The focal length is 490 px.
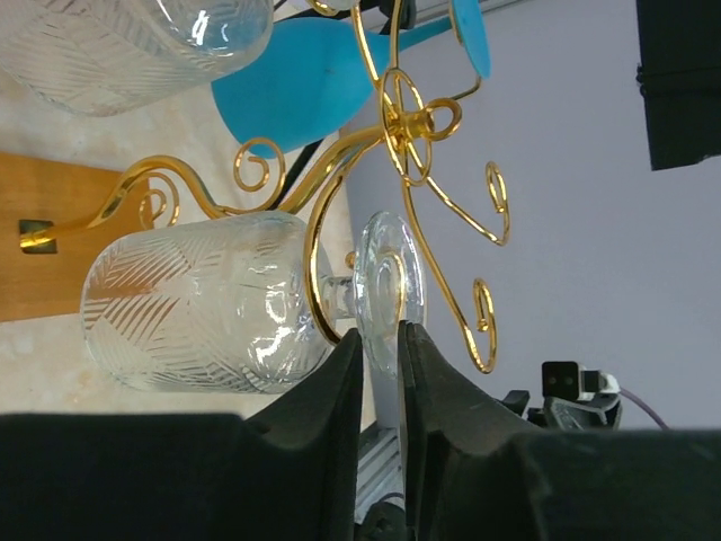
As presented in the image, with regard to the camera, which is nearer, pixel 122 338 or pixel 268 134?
pixel 122 338

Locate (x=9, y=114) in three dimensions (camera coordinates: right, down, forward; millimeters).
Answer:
(-269, -120, 384)

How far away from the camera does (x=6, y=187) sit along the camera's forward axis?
0.36 meters

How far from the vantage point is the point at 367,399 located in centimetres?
85.1

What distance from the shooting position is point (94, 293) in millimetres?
164

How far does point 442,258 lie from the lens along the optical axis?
875 mm

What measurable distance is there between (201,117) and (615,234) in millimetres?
621

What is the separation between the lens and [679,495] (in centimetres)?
3.0

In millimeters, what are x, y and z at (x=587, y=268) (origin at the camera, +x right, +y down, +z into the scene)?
(366, -3, 764)

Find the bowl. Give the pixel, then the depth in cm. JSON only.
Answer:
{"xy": [193, 304], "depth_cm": 15.0}

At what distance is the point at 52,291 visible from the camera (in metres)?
0.38

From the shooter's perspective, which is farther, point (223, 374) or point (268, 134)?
point (268, 134)

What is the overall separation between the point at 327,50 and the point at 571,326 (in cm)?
64.0

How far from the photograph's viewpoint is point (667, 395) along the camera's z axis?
720 mm

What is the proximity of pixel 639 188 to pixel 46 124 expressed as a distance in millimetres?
755

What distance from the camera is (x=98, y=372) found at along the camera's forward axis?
16.64 inches

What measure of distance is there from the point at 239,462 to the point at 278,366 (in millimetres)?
122

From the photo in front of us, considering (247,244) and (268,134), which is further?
(268,134)
